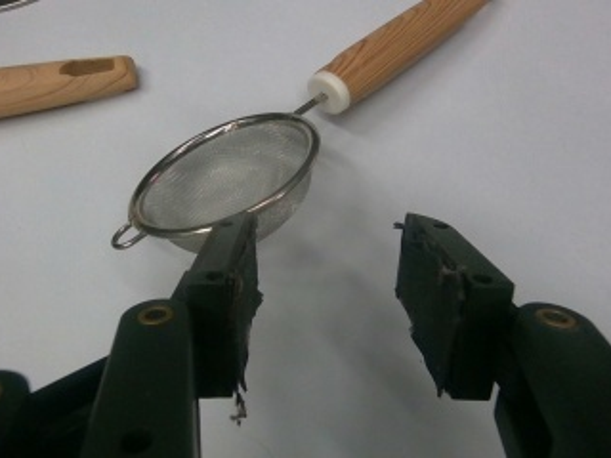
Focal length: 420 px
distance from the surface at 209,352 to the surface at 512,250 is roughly 0.13 m
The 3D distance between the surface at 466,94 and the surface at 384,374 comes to 0.13 m.
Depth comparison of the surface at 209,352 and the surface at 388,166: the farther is the surface at 388,166.
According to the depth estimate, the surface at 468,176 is 0.17 m from the camera.
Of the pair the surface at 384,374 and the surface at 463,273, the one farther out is the surface at 384,374.
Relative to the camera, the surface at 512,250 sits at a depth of 0.16 m.
